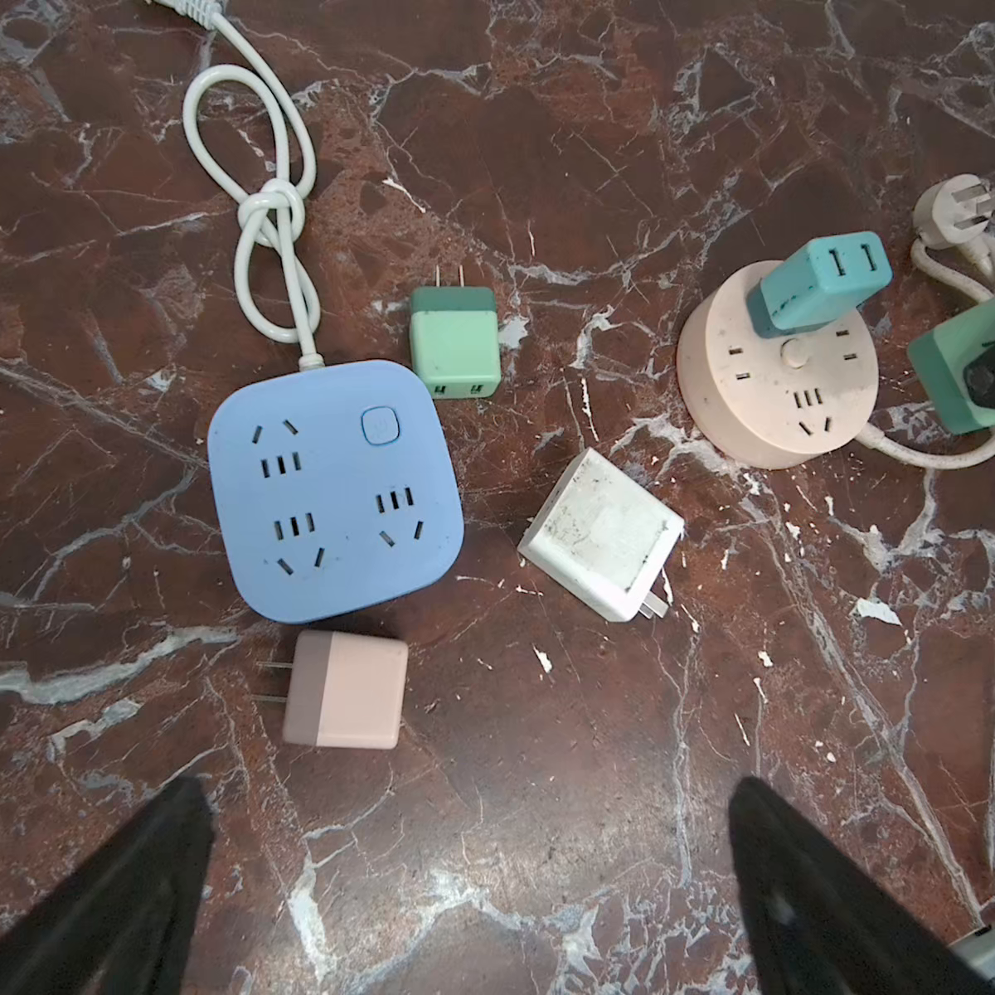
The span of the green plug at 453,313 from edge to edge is 4.2 centimetres.
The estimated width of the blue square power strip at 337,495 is 9.8 centimetres.
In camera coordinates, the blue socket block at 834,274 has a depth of 24.8 centimetres.
